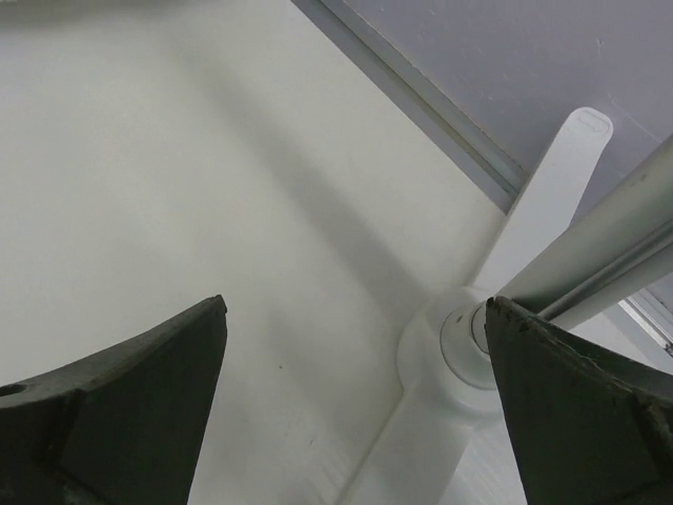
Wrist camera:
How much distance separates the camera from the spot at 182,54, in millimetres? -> about 286 millimetres
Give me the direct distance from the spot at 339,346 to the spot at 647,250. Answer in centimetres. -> about 13.7 centimetres
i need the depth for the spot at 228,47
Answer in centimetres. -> about 29.4 centimetres
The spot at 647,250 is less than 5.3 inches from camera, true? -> yes
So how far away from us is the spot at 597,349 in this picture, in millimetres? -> about 95 millimetres
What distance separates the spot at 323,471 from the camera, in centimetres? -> about 17.9 centimetres
